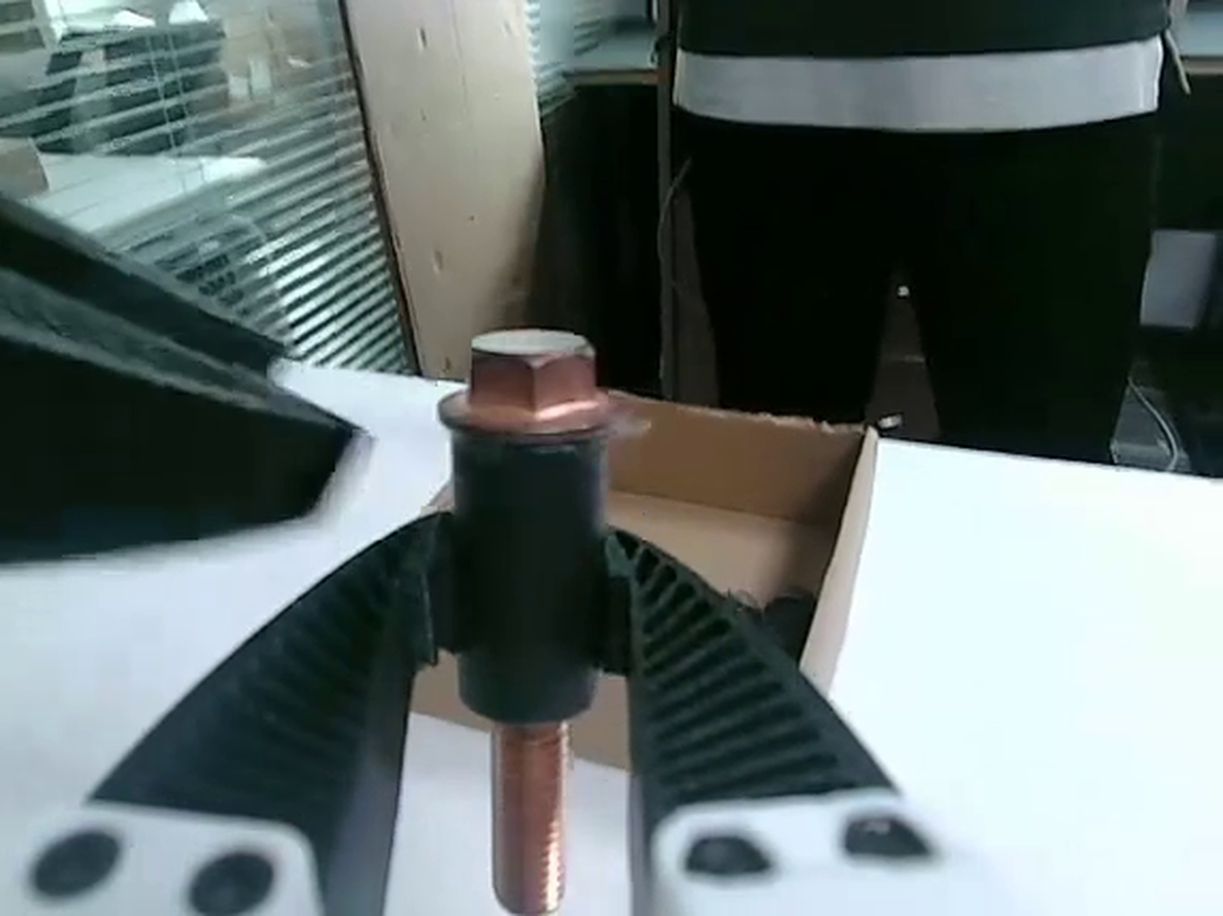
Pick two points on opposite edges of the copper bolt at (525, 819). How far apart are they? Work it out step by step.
Actual size ≈ 1.0 cm
Opposite edges: (494, 819), (562, 819)
Apparent size = 562 − 494 = 68 px
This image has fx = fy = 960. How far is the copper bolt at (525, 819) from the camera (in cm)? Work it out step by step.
Depth = focal length × actual size ÷ apparent size = 960 × 1.0 ÷ 68 = 14.1 cm
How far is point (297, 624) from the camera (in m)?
0.109
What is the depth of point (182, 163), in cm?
98.6
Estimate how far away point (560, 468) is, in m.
0.122
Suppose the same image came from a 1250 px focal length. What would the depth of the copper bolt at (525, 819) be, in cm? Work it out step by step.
Depth = focal length × actual size ÷ apparent size = 1250 × 1.0 ÷ 68 = 18.4 cm
